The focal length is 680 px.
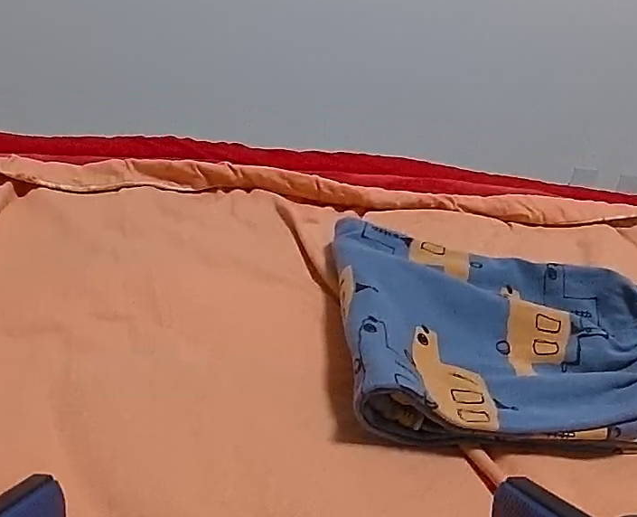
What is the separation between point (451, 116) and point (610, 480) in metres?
1.495

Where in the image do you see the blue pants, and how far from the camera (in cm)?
(517, 344), 32.3 cm

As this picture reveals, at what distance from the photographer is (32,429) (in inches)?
9.75

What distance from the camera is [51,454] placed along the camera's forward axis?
0.237 meters

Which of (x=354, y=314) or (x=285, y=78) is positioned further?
(x=285, y=78)

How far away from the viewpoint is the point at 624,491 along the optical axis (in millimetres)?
258

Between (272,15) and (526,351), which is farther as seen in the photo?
(272,15)

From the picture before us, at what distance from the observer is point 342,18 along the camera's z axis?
1.514 m

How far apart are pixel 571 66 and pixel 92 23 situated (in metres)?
1.228

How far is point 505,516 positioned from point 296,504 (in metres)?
0.119

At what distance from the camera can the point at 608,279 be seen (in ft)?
1.233

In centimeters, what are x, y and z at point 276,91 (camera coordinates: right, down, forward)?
(-9.7, -39.5, 155.1)

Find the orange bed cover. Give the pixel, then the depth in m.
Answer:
(2, 371), 0.278 m

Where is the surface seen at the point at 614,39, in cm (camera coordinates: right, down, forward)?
(83.1, -62.5, 168.2)

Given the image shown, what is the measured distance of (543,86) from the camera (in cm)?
169.7

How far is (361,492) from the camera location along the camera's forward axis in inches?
9.55

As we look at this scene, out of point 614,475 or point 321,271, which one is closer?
point 614,475

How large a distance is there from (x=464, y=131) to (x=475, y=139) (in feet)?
0.133

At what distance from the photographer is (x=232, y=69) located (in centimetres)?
150.8
